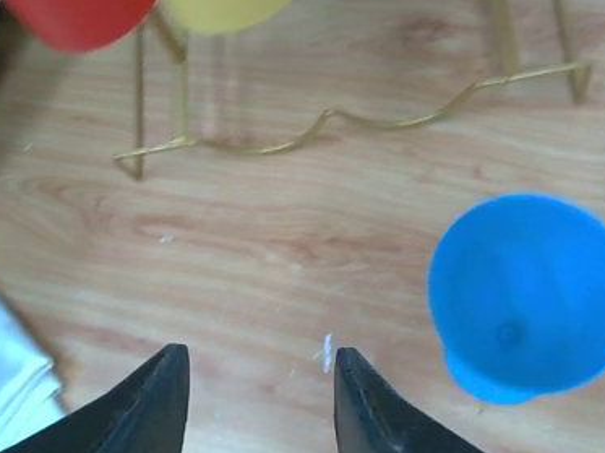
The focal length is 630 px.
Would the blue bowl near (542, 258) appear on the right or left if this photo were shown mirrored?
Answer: Left
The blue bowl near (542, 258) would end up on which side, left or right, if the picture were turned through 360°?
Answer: Right
